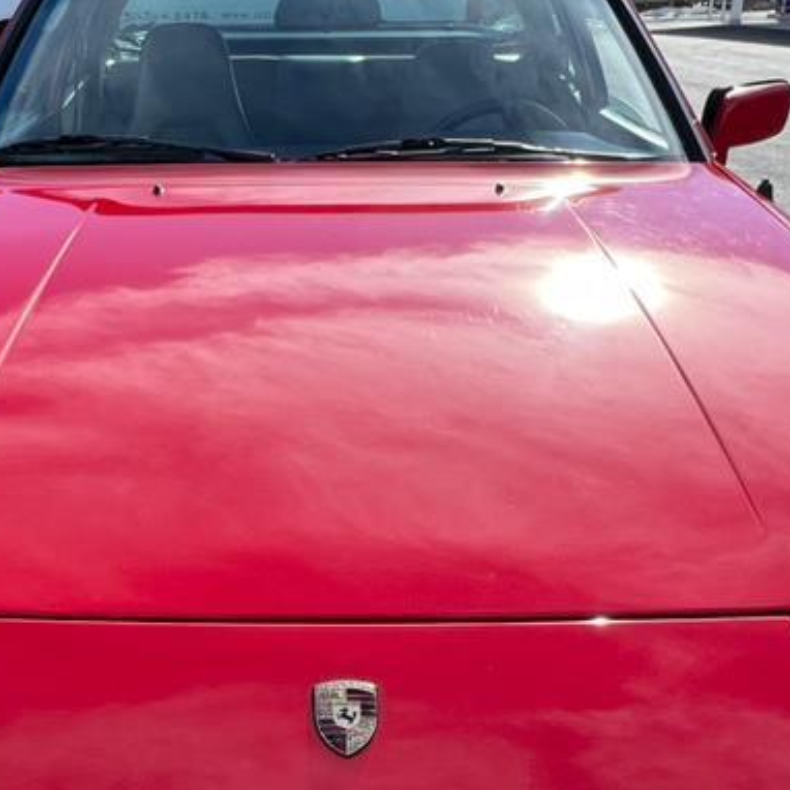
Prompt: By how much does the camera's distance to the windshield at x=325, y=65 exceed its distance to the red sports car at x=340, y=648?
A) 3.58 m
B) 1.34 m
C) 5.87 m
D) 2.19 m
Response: B)

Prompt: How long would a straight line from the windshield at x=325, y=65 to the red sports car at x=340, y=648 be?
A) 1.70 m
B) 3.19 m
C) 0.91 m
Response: A)

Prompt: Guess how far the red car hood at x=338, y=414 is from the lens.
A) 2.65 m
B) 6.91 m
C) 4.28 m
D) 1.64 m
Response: D)

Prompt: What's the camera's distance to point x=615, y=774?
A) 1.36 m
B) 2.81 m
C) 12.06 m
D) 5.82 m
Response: A)

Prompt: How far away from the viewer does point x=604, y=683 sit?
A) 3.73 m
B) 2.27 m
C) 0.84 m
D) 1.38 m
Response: D)

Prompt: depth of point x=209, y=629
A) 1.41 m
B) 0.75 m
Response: A)

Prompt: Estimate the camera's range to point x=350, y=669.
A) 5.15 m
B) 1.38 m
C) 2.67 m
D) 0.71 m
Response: B)

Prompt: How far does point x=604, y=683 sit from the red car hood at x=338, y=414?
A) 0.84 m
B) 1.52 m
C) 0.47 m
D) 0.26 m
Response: C)

